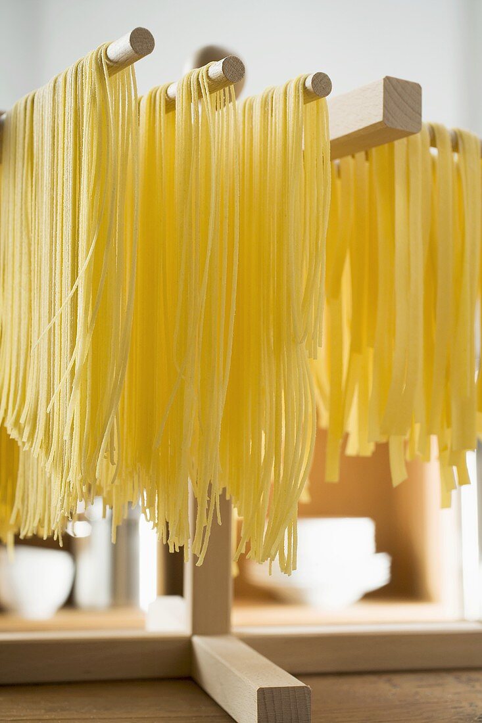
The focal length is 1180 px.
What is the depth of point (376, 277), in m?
0.78
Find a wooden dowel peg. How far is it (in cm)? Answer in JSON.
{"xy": [215, 77], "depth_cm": 62.1}
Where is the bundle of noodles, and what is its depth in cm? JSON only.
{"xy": [275, 318], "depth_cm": 64.9}
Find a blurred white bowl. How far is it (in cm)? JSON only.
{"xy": [329, 564], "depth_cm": 102.7}
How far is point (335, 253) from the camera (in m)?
0.77
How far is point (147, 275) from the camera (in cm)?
65.4
